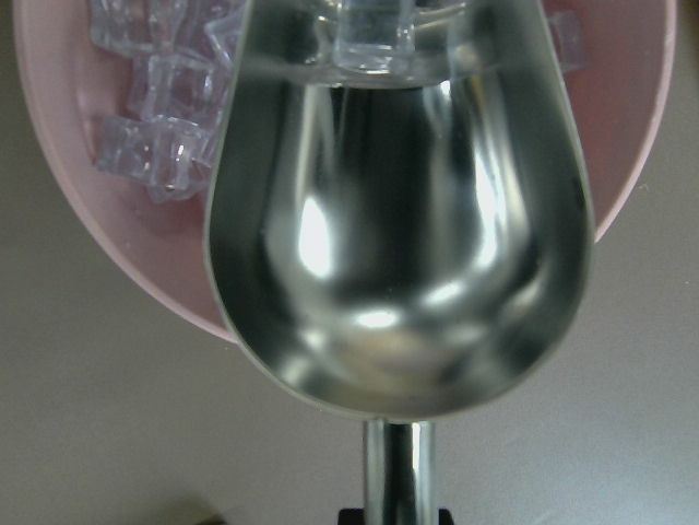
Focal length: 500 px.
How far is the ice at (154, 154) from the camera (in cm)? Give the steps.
True size ≈ 2.3 cm
Endpoints: (148, 187), (161, 120)
Size in pixels = √((161 − 148)² + (187 − 120)²) = 68 px
Depth = focal length × true size ÷ size in pixels = 500 × 2.3 ÷ 68 = 16.9 cm
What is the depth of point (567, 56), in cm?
18.9
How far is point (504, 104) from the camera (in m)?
0.14
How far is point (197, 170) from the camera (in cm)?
18.5
